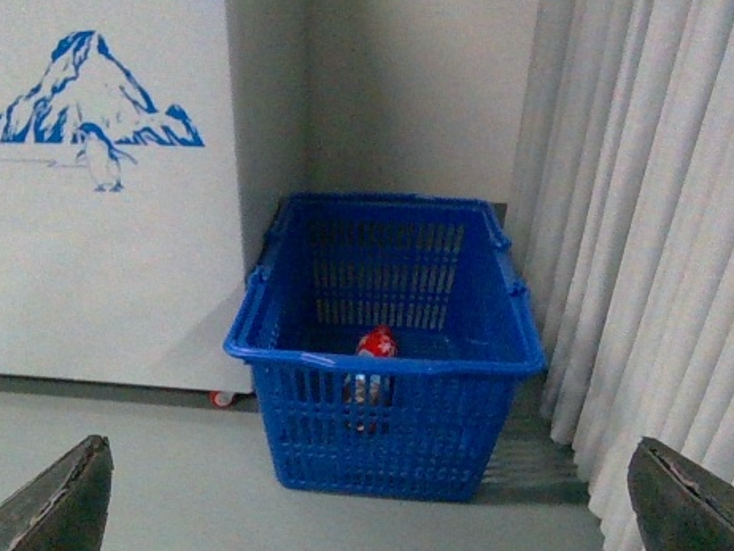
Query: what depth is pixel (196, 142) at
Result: 72.0 centimetres
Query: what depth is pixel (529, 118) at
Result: 108.7 centimetres
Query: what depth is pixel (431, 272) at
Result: 103.8 centimetres
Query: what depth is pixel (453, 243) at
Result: 101.6 centimetres
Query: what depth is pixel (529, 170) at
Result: 98.7 centimetres
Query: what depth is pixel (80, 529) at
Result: 8.4 centimetres
